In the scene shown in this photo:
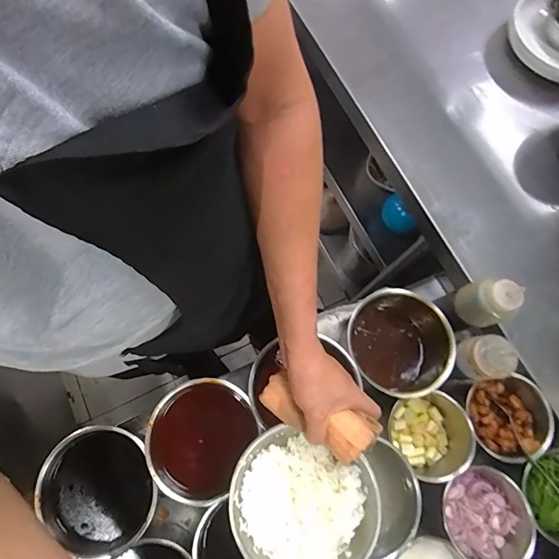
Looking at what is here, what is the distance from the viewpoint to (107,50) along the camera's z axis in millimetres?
185

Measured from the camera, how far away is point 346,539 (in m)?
0.476

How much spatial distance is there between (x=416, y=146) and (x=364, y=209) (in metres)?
0.341

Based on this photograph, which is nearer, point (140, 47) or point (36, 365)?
point (140, 47)

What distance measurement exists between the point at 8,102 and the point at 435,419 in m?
0.689

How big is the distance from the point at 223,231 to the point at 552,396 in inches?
22.76

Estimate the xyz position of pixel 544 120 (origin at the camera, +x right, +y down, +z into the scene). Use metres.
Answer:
(0.481, -0.292, 0.781)

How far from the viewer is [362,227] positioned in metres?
1.065

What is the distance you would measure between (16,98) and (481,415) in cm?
71.1

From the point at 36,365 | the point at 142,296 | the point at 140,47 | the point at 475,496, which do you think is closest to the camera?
the point at 140,47

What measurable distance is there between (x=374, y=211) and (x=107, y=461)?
84.8 cm

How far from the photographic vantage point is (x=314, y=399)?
447mm

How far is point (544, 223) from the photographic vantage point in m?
0.743

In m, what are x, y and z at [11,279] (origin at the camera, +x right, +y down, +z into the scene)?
(-0.156, 0.000, 0.223)

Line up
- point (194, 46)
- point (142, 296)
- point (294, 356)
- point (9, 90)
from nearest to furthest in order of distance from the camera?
1. point (9, 90)
2. point (194, 46)
3. point (142, 296)
4. point (294, 356)

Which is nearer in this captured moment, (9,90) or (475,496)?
(9,90)

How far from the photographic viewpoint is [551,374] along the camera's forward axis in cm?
64.9

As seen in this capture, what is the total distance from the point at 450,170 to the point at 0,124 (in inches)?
29.34

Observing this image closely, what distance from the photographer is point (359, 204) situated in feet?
3.628

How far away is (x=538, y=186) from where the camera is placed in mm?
800

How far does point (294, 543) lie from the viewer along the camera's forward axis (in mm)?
485

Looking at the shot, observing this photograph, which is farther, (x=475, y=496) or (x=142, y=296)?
(x=475, y=496)

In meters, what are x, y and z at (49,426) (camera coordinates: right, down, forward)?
(-0.563, 0.359, 0.951)
